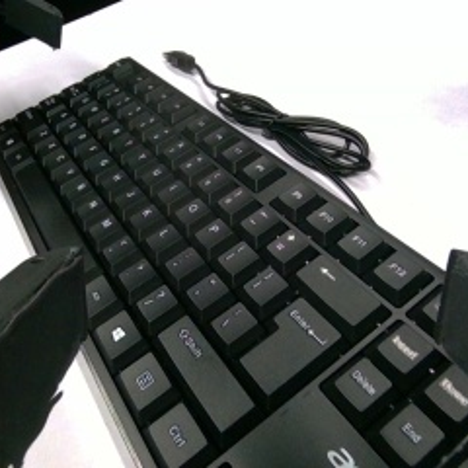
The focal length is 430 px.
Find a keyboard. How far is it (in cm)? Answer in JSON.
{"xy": [272, 363], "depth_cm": 14.7}
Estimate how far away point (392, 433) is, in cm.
12.5
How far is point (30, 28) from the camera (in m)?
0.290
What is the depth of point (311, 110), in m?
0.275
